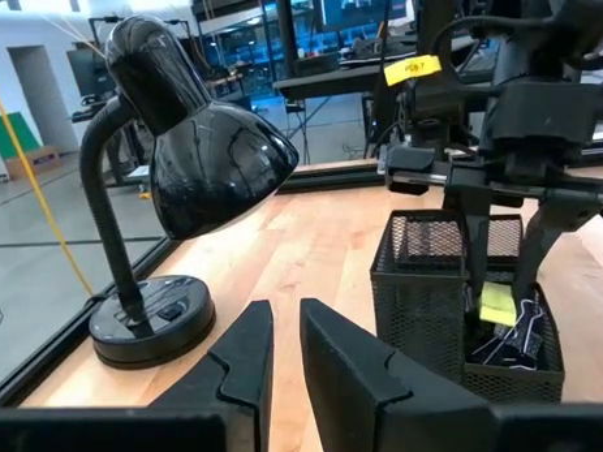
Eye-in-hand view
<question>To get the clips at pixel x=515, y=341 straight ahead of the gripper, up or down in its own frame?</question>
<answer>down</answer>
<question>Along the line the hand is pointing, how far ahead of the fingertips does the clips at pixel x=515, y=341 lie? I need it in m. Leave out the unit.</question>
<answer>0.137</answer>
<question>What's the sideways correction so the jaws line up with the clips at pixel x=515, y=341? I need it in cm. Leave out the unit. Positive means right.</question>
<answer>+16.8</answer>
